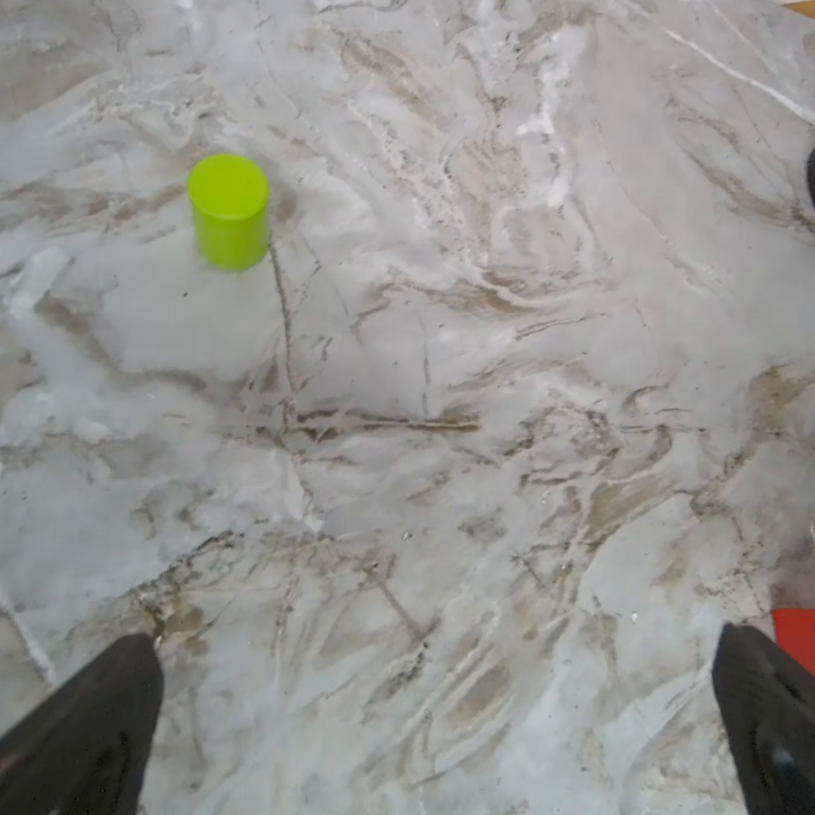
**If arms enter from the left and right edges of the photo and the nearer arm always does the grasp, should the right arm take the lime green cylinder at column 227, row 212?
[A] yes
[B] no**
B

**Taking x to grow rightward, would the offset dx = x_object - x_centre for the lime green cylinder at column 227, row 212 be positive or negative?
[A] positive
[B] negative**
B

